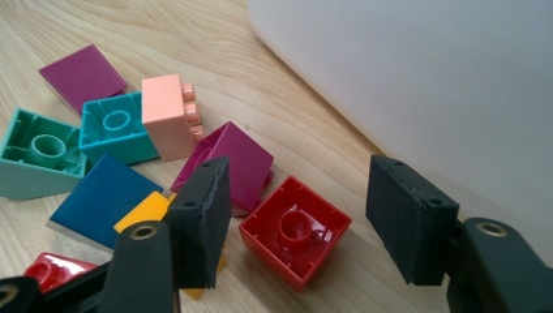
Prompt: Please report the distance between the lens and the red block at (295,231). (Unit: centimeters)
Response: 11.3 centimeters

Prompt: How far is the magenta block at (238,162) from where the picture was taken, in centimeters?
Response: 12.3 centimeters

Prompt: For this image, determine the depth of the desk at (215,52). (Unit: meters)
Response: 0.208 meters

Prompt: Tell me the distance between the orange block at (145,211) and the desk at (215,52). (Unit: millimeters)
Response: 145 millimeters

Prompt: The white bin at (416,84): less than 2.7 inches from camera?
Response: no

